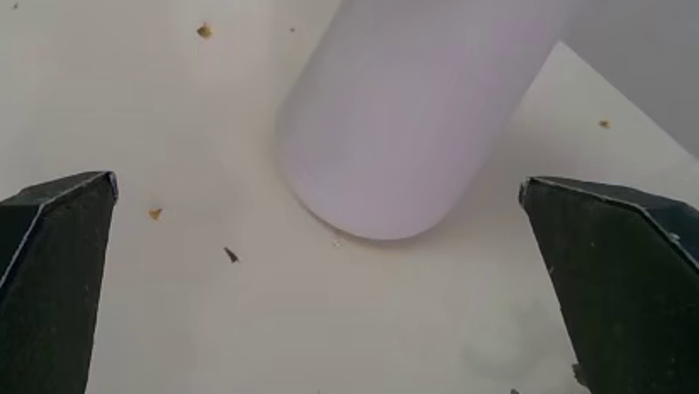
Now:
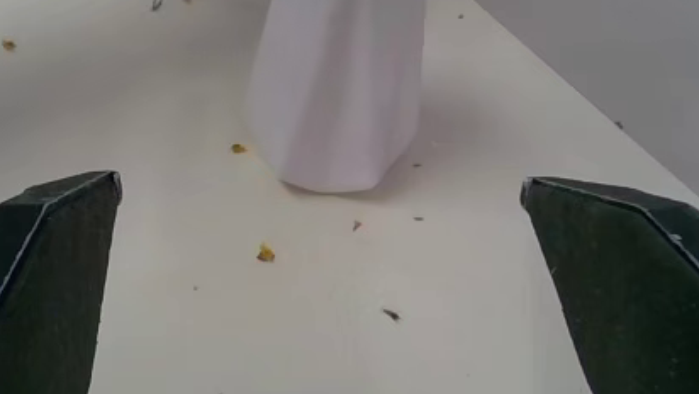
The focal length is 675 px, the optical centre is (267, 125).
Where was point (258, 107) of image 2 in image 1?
out of view
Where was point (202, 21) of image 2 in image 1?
out of view
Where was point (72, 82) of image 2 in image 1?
out of view
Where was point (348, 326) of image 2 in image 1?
out of view
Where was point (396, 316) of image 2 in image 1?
out of view
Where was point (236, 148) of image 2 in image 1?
out of view
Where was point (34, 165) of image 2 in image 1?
out of view
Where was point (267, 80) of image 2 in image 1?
out of view
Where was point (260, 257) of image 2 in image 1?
out of view
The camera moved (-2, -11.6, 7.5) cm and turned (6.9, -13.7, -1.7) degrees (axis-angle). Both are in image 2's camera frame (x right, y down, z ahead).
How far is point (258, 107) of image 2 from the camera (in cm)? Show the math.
Match in image 1: out of view, so can't triangulate
Depth ≈ 30.1 cm
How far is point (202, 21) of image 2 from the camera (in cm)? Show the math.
Match in image 1: out of view, so can't triangulate
Depth ≈ 38.1 cm
